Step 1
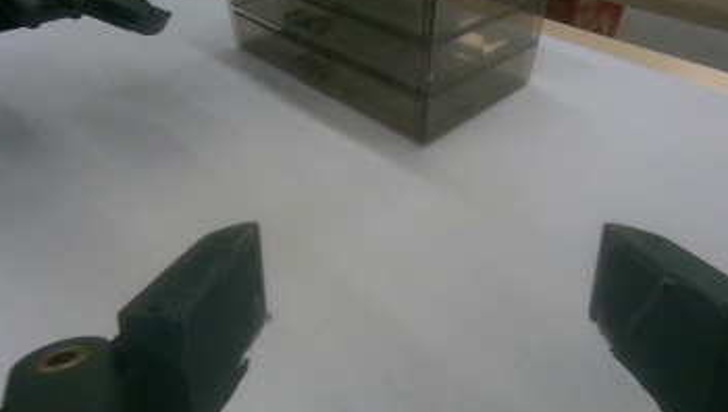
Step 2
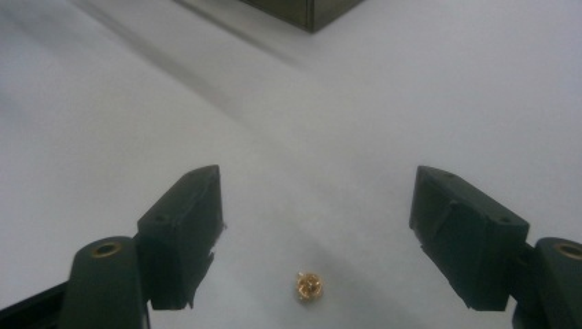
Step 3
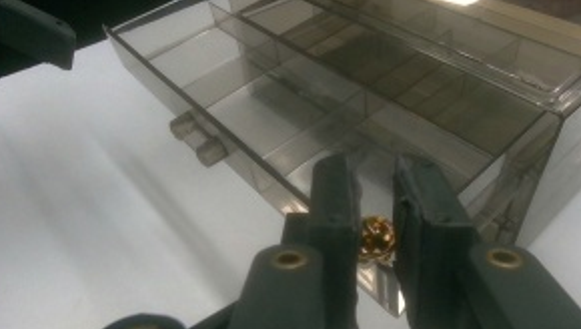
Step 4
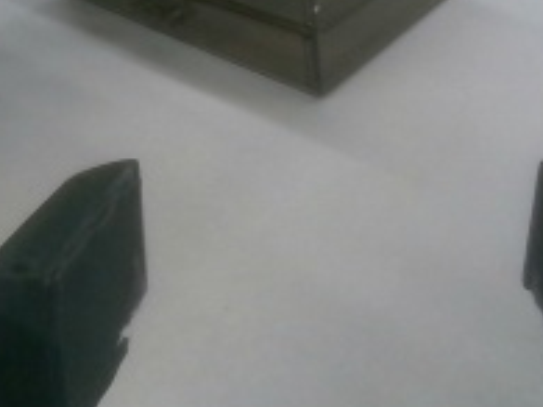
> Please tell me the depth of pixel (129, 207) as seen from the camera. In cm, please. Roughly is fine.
9
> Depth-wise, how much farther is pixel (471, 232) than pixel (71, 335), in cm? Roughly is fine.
16
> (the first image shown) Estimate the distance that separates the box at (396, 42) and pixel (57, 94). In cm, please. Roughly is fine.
28
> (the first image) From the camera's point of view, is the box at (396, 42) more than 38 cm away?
Nope.
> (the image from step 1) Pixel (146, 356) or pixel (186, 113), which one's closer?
pixel (146, 356)
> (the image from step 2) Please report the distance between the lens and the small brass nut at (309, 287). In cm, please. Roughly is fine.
14
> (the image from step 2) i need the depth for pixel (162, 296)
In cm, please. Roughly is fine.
7
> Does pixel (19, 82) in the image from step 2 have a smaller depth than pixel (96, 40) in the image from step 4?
Yep.
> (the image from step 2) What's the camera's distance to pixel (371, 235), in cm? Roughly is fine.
16
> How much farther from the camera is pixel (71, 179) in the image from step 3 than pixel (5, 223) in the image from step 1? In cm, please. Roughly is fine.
5
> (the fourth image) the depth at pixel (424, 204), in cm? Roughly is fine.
25
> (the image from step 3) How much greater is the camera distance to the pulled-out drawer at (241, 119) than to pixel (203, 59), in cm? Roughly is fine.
5
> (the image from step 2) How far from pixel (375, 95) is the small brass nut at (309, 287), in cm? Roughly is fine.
14
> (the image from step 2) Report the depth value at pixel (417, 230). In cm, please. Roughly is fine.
9
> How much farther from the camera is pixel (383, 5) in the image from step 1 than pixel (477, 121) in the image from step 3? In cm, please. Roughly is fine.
9
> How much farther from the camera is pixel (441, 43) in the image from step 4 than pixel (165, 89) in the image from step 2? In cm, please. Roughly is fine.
10
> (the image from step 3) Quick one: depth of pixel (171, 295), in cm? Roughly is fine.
24
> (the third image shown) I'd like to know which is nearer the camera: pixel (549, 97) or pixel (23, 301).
pixel (549, 97)
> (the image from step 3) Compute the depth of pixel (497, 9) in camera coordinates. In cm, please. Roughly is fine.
25
